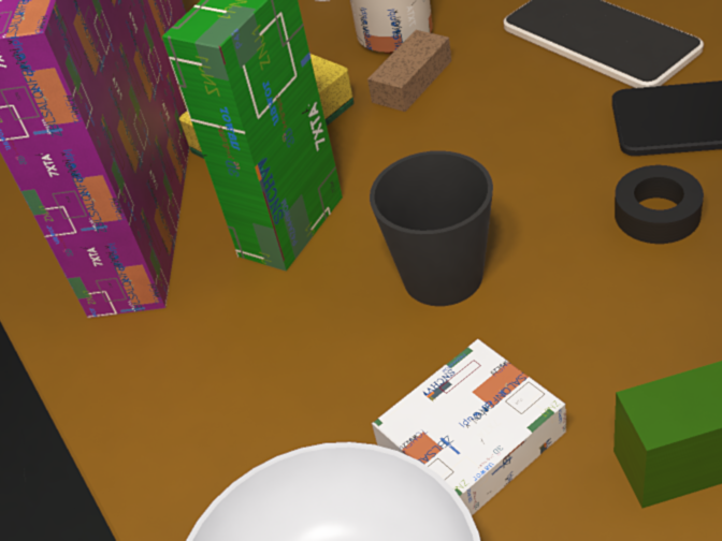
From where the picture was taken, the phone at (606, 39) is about 80.5 cm away.
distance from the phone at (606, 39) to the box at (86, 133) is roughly 43.0 cm
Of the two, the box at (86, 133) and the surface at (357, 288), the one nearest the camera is the box at (86, 133).
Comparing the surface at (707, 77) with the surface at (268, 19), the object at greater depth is the surface at (707, 77).
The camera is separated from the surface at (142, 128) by 68.2 cm.
